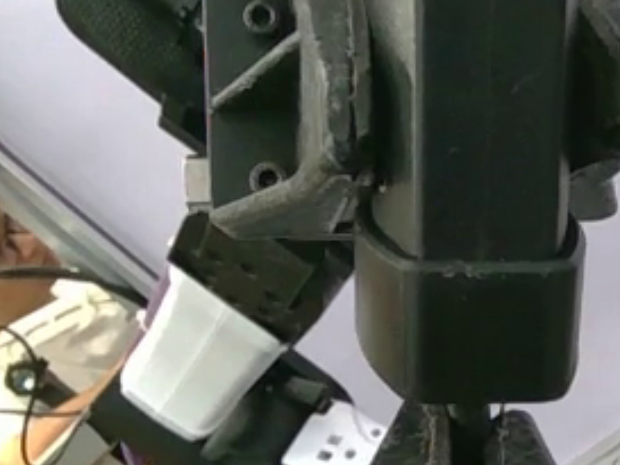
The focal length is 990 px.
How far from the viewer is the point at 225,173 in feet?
0.611

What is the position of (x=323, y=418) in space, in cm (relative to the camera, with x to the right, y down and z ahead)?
(0.9, 10.2, 53.6)

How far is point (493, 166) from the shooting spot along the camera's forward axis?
0.104m

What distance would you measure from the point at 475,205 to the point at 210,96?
9.2 cm

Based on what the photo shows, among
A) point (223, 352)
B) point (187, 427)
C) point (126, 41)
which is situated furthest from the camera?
point (187, 427)

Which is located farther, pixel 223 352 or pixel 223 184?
pixel 223 352

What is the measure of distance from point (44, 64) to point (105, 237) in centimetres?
12.4

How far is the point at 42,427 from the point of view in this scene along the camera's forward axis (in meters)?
0.771

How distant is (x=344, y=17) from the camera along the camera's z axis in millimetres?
127

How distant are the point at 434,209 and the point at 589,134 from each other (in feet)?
0.080

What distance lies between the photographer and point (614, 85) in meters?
0.112

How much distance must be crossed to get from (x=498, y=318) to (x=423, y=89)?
0.026m

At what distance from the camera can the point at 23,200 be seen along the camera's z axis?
72.8cm

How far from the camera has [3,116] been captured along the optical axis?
0.719 m

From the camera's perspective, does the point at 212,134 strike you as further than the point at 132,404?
No

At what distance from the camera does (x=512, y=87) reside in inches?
4.02

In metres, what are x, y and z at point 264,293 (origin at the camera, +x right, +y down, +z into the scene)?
(-0.014, 0.022, 0.348)

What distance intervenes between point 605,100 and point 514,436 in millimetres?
44

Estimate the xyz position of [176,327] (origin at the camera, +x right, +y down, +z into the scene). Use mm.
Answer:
(-56, 42, 441)

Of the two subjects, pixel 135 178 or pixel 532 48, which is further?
pixel 135 178

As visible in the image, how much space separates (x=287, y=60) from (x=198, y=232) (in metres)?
0.185

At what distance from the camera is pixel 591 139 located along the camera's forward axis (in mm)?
115

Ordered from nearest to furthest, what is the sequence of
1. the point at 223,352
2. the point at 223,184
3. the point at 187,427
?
the point at 223,184
the point at 223,352
the point at 187,427
